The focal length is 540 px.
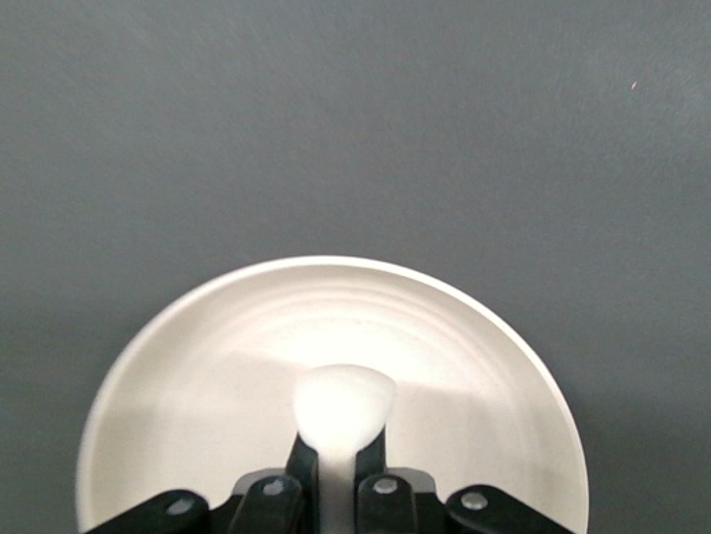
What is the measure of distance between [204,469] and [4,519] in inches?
4.00

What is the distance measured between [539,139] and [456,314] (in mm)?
79

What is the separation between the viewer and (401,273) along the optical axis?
0.657ft

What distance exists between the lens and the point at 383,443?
14.5cm

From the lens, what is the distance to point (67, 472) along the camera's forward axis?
24.9cm

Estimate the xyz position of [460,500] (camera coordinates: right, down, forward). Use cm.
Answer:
(2.2, 4.9, 11.1)

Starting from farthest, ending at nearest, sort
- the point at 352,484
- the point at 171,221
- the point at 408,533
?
the point at 171,221, the point at 352,484, the point at 408,533

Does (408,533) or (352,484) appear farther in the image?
(352,484)

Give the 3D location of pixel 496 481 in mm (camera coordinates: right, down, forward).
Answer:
(59, 90, 222)

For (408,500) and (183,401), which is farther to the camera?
(183,401)

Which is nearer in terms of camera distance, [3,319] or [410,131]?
[410,131]

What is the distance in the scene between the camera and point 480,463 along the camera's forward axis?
0.22 m

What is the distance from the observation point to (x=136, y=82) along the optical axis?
22.8 centimetres

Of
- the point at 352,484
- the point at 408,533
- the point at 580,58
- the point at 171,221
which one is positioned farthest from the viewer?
the point at 171,221

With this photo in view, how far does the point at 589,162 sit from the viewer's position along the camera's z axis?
21.5 cm

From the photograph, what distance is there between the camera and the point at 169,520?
0.356ft

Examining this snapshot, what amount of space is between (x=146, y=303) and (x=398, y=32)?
15.7cm

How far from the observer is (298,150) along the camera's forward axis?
225mm

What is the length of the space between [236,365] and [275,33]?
0.456 feet

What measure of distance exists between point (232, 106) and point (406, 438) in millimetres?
158

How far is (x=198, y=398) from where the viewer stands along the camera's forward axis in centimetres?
23.2

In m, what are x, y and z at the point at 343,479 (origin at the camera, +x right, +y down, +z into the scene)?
(-0.003, 0.054, 0.136)

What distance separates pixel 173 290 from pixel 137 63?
9.6cm
